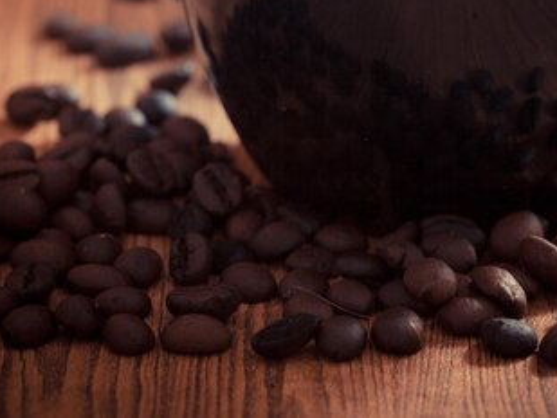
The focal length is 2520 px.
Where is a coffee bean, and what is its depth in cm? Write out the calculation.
Location: (38, 103)
Edge pixels: (6, 110), (76, 94)
Apparent span = √((76 - 6)² + (110 - 94)²) = 72 px
Real span ≈ 1.2 cm
Distance = focal length × real span / apparent span = 2520 × 1.2 / 72 = 42.0 cm
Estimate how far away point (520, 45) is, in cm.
37.6
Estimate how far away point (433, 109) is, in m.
0.379
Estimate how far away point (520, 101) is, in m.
0.381
